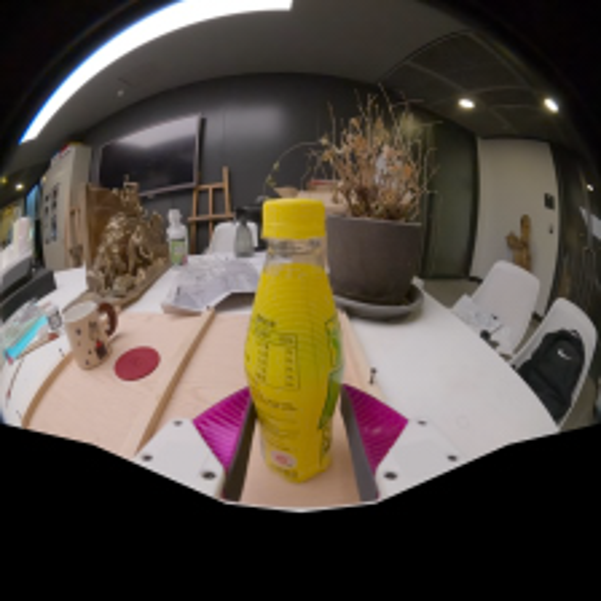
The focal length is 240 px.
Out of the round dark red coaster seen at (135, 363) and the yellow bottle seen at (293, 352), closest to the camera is the yellow bottle.
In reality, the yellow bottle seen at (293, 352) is 1.9 inches wide.
